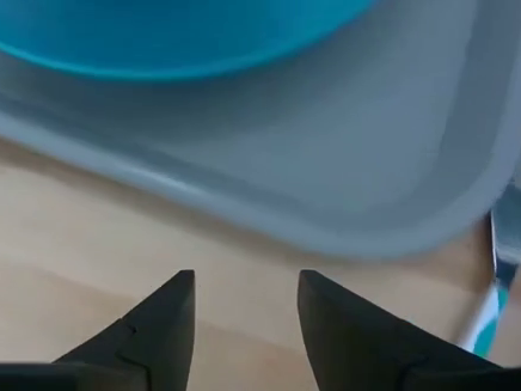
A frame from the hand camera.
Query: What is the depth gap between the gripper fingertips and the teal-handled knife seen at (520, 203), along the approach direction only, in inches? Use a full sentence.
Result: Ignoring sideways offset, the teal-handled knife seen at (520, 203) is ahead of the fingertips along the gripper's axis by 2.2 in.
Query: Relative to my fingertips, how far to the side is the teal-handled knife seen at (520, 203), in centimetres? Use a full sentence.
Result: Taken left-right from the claw, the teal-handled knife seen at (520, 203) is located 11.7 cm to the right.
